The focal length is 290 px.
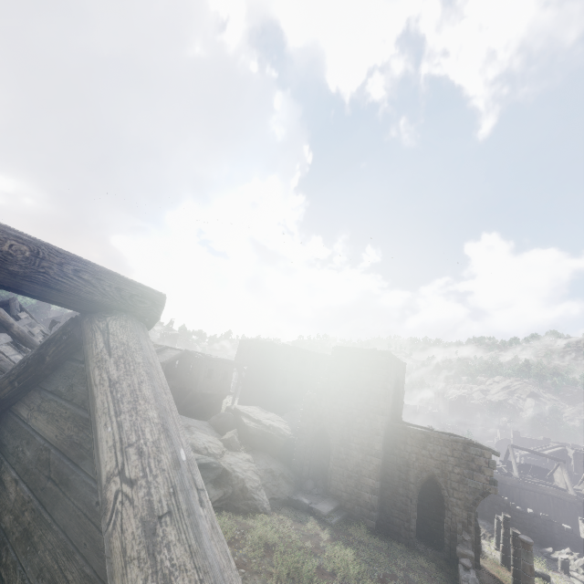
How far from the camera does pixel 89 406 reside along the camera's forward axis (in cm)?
179

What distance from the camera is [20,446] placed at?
2.44 meters

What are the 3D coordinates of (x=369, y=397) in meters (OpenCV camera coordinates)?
(5.19, 7.09, 19.64)

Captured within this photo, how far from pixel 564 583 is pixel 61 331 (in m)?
32.3

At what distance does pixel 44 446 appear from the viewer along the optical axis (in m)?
2.21

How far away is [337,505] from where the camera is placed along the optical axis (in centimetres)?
1778

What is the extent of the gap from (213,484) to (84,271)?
1669 cm

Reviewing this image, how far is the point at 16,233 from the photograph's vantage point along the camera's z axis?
6.86 feet

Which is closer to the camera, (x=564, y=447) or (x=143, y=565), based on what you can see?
(x=143, y=565)

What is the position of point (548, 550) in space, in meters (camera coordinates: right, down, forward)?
(20.51, 20.65, 23.31)

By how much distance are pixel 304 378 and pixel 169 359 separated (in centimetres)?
1645

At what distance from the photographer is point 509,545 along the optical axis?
782 inches

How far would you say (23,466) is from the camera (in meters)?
2.28

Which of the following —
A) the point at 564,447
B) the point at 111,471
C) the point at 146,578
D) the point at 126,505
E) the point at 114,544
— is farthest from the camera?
the point at 564,447

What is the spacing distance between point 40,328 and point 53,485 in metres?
23.2

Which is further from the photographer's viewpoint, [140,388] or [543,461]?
[543,461]

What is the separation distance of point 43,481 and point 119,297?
1.38 metres

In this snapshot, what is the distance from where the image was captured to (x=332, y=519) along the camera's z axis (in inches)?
643

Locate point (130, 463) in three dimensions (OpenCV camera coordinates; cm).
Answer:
(-81, 85, 146)

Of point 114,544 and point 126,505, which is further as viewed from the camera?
point 126,505

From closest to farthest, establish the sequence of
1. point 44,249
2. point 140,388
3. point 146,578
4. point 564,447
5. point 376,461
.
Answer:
1. point 146,578
2. point 140,388
3. point 44,249
4. point 376,461
5. point 564,447

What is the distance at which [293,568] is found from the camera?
36.4 ft

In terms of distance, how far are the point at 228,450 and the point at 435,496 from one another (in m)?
14.2
